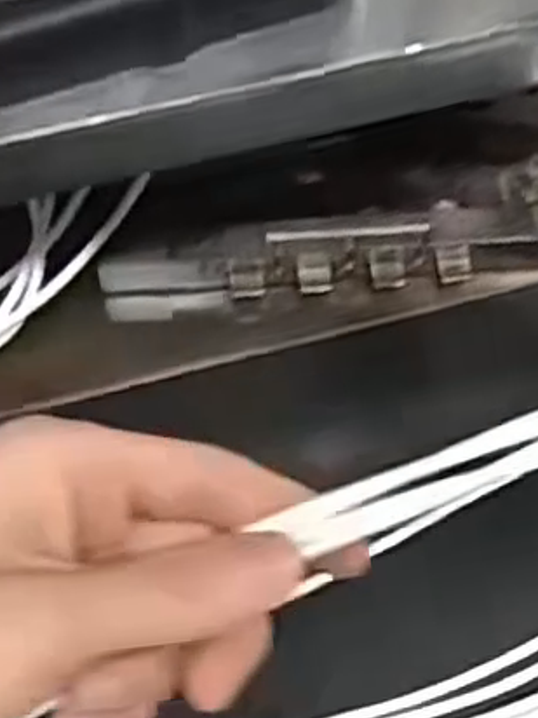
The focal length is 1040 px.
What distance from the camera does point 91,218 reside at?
36.3 cm

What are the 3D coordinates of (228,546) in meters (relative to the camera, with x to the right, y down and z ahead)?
(-0.009, 0.043, 0.236)

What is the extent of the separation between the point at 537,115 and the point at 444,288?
0.235ft

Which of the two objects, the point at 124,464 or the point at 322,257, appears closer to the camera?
the point at 124,464

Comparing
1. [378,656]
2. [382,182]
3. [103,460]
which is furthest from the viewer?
[382,182]

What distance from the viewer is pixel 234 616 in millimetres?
225

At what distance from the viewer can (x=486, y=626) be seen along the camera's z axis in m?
0.367

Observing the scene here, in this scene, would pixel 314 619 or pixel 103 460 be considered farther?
pixel 314 619

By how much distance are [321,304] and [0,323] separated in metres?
0.115

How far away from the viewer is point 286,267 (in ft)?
1.247

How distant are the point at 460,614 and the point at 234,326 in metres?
0.133

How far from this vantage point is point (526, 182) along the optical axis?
41.3cm

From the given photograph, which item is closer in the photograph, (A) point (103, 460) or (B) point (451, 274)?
(A) point (103, 460)

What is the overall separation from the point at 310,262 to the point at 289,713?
6.24 inches

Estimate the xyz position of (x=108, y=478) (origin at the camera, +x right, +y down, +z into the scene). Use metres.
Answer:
(-0.037, 0.027, 0.238)

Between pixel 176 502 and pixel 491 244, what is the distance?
18.5 centimetres

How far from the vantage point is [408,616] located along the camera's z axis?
1.222ft

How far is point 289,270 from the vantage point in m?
0.381

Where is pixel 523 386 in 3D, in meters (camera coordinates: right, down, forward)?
(0.096, 0.011, 0.400)

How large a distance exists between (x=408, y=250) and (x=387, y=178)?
4.5 centimetres

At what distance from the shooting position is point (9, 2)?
0.860 feet

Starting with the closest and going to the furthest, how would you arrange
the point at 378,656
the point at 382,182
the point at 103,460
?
the point at 103,460 → the point at 378,656 → the point at 382,182

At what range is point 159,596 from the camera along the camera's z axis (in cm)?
22.6
